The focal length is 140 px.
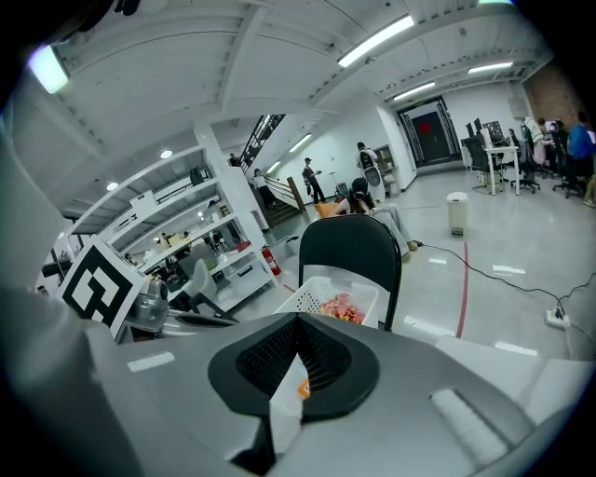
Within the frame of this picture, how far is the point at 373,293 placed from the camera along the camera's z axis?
0.333 metres

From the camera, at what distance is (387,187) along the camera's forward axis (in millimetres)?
3108

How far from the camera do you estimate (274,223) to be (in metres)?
4.407

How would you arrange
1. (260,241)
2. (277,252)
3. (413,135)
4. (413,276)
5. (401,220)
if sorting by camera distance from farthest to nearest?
(413,135)
(277,252)
(260,241)
(401,220)
(413,276)

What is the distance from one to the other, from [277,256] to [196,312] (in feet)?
5.511

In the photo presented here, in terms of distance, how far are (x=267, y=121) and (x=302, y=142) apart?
57.95 inches

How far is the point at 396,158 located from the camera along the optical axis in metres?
2.758

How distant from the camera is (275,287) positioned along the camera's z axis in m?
1.738

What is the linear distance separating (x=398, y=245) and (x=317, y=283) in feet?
0.994

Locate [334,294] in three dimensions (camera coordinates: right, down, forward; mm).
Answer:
(126, 180, 463)

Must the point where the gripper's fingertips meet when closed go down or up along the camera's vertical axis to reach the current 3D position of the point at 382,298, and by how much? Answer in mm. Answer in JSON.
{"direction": "down", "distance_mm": 370}

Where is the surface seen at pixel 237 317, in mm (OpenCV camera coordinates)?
(-711, 861, 1444)

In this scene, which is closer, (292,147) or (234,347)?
(234,347)

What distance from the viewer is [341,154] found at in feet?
12.332

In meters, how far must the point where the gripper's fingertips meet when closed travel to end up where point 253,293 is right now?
1.891

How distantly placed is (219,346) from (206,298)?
1.063 m

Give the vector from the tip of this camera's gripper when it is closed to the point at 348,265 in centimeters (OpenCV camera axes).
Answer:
(17.1, 2.3, 33.6)

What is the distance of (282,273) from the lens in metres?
1.972

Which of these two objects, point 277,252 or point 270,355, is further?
point 277,252

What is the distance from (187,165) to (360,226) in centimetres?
197.8

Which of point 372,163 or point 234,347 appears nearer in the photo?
point 234,347

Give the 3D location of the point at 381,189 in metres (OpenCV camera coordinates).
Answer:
(1.943, -1.251, 2.906)

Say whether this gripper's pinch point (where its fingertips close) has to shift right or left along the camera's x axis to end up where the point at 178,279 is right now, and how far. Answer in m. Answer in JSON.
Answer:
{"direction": "left", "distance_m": 1.280}

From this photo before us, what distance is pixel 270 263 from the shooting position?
6.284 ft

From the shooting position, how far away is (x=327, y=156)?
13.627ft

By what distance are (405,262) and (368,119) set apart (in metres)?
3.769

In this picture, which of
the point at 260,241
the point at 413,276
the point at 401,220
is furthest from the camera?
the point at 260,241
